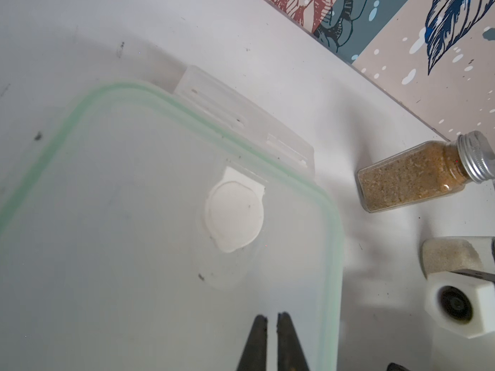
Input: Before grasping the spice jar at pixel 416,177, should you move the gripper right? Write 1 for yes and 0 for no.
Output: 1
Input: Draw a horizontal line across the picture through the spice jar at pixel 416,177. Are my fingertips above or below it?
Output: below
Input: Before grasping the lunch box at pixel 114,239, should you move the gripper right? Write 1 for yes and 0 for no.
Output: 0
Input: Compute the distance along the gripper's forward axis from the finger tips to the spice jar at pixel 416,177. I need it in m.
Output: 0.150 m
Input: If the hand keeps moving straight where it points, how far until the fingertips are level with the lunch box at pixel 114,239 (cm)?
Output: 4.9 cm
